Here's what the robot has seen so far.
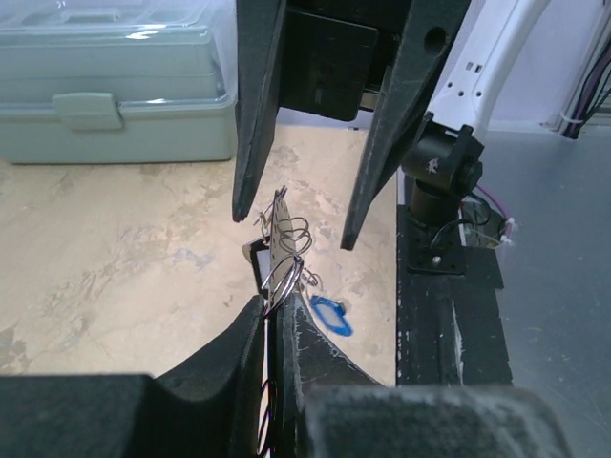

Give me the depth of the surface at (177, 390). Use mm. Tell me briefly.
Around 64 millimetres.

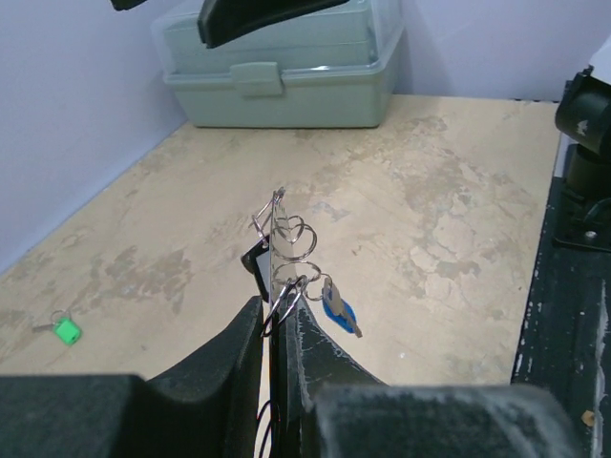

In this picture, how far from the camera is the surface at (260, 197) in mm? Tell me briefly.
640 millimetres, roughly.

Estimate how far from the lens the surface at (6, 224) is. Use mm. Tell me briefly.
I'd estimate 650 millimetres.

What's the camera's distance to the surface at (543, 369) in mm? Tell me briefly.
Maybe 366 millimetres.

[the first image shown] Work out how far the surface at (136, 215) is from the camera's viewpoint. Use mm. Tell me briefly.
The camera is 599 millimetres from the surface at (136, 215).

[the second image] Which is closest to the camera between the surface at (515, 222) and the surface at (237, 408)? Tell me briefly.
It looks like the surface at (237, 408) is nearer.

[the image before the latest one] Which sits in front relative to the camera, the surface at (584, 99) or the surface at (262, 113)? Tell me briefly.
The surface at (262, 113), it seems.

